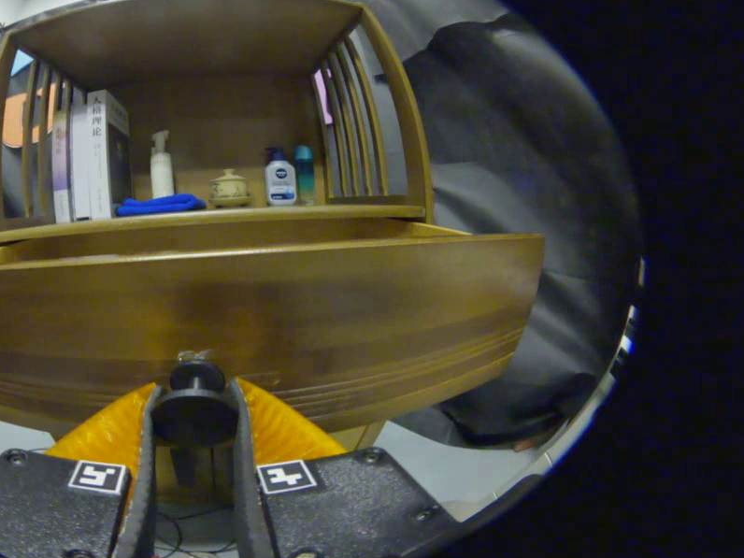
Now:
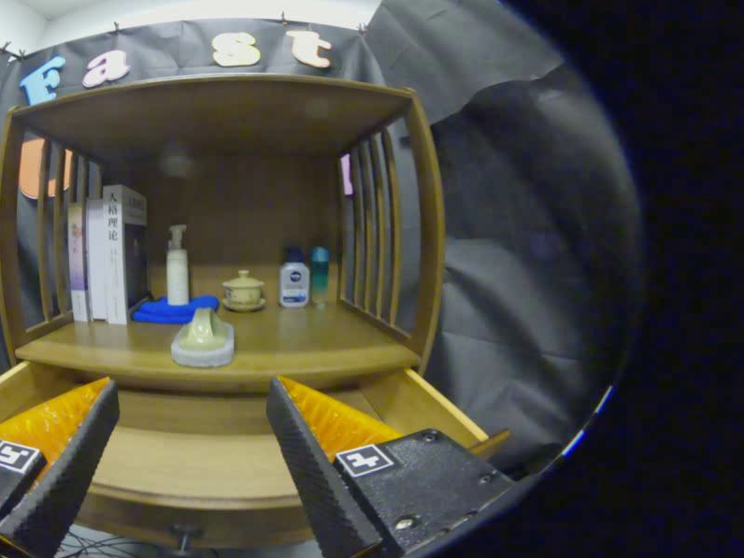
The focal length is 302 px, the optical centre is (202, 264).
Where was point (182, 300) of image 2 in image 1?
[168, 193]
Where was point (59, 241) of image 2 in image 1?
[42, 152]
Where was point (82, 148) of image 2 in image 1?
[68, 71]
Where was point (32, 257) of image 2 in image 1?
[14, 198]
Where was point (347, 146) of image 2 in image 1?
[317, 60]
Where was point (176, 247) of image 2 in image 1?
[159, 151]
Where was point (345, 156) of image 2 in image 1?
[317, 72]
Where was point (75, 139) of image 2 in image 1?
[62, 59]
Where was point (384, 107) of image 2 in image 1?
[342, 16]
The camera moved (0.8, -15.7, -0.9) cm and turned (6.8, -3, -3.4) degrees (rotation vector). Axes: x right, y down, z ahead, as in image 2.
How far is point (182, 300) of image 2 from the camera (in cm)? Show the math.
In image 1: (168, 193)
Lens distortion: too large to triangulate
Estimated depth ≈ 60.7 cm
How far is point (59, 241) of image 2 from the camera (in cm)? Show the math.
In image 1: (42, 152)
Lens distortion: too large to triangulate
Estimated depth ≈ 49.1 cm
